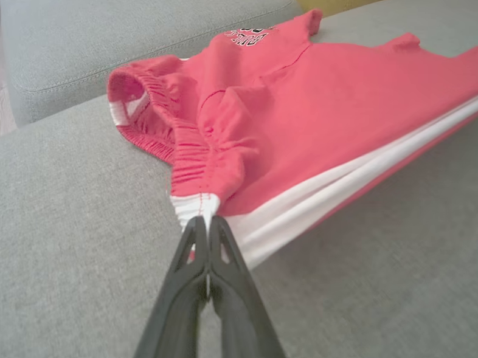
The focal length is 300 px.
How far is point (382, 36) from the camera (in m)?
0.307
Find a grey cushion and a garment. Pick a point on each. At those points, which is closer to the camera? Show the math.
Grey cushion: at (91, 20), depth ≈ 51.2 cm
Garment: at (283, 118), depth ≈ 20.5 cm
Compare the depths: 20.5 < 51.2
Closer: garment
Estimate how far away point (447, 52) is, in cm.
26.6
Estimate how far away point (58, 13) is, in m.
0.558
